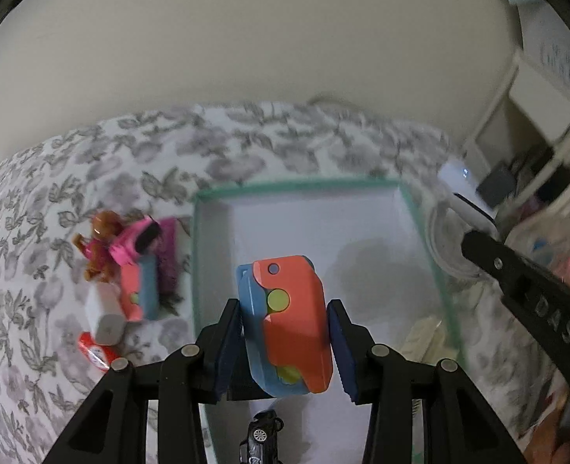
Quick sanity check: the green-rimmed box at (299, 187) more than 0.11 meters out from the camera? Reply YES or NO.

YES

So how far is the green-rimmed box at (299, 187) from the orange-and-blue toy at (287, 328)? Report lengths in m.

0.170 meters or so.

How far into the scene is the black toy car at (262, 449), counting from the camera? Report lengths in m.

Roughly 0.117 meters from the viewpoint.

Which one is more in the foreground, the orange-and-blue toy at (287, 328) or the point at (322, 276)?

That would be the orange-and-blue toy at (287, 328).

